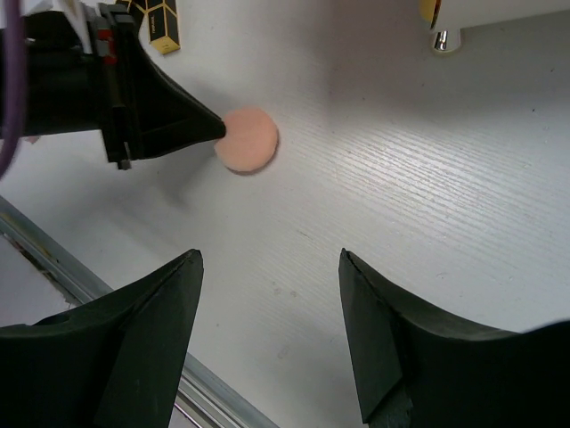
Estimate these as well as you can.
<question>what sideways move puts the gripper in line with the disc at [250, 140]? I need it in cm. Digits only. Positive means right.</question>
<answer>-2.6</answer>
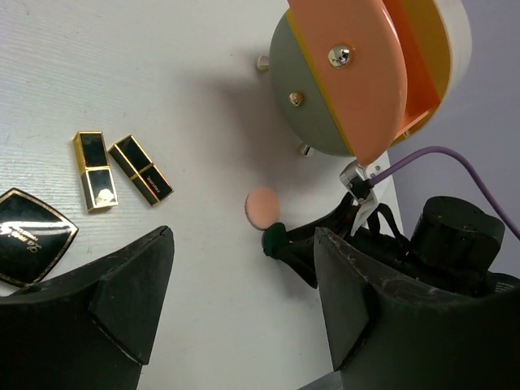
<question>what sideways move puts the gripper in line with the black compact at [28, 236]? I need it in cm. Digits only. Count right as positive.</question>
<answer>-17.9</answer>
